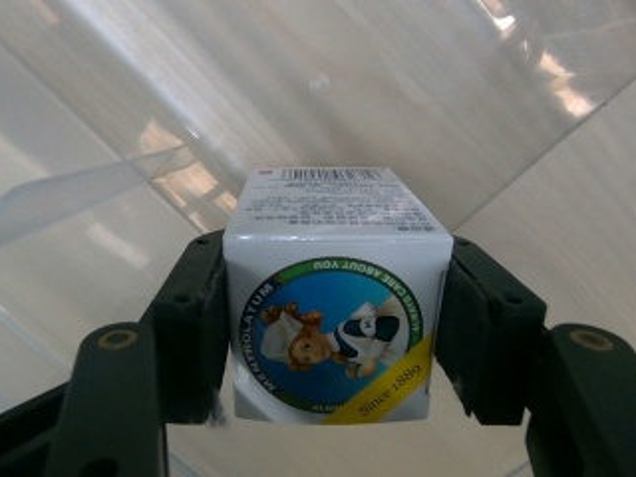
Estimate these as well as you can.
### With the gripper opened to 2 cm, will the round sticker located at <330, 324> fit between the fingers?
Nope

